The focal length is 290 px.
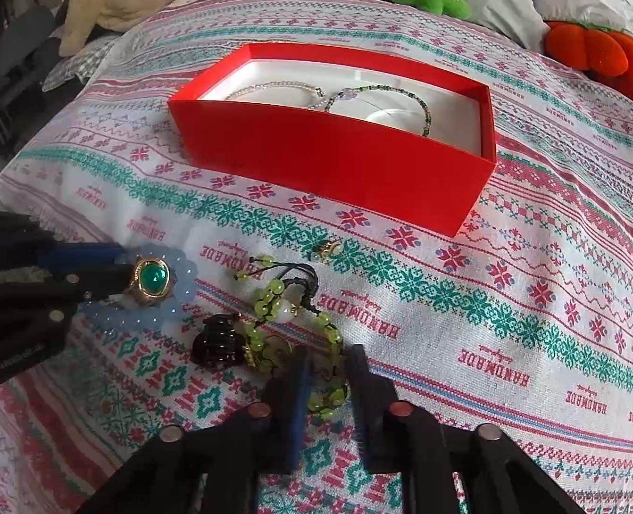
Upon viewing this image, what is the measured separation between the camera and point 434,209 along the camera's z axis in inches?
5.42

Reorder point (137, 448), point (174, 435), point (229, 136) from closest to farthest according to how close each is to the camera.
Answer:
1. point (174, 435)
2. point (137, 448)
3. point (229, 136)

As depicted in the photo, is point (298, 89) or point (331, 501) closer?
point (331, 501)

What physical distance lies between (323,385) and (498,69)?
0.384 metres

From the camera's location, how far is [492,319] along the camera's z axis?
0.395 feet

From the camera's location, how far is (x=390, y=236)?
0.483 feet

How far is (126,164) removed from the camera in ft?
0.580

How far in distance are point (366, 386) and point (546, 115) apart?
0.345m

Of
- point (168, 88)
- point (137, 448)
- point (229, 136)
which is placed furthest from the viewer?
point (168, 88)

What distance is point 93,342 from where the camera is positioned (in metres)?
0.118

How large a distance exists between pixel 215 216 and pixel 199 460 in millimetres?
127

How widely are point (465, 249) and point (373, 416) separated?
10.7 cm

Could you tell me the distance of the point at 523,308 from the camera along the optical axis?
4.80 inches

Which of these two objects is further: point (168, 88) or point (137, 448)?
point (168, 88)

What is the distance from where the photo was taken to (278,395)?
81mm

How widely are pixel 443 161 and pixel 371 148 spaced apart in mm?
32

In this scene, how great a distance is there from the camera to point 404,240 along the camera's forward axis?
146mm

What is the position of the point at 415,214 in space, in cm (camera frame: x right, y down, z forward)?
(5.2, -2.3, 14.6)

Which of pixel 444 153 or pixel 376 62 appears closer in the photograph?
pixel 444 153

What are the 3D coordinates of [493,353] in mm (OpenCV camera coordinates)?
(83, 44, 112)

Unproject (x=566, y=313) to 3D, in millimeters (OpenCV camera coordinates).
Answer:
(140, 28, 117)

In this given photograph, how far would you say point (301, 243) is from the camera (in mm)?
146

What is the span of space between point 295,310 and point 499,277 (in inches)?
4.16
